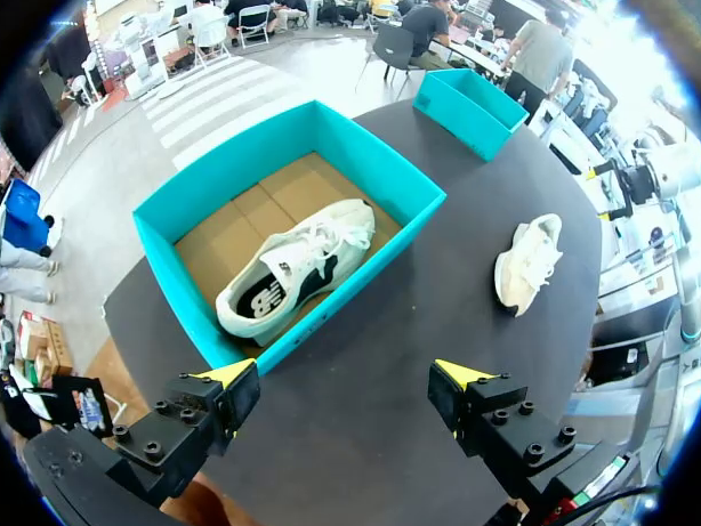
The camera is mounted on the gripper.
The difference in camera distance, point (330,162) minus point (435,422), is 14.3 centimetres.
The difference in camera distance, point (230,276) minus point (270,415), is 6.4 centimetres.
The difference in camera distance, point (380,185) minus point (381,382), is 6.6 centimetres.
The scene depth at point (369,339) is 37.5 centimetres.
The straight-line distance between point (381,382) and point (270,415) is 18.7 centimetres.
The actual distance between point (230,276) and point (369,339) is close to 25.4 centimetres.
The vector from point (330,162) to point (435,422) has a length of 54.4 centimetres.
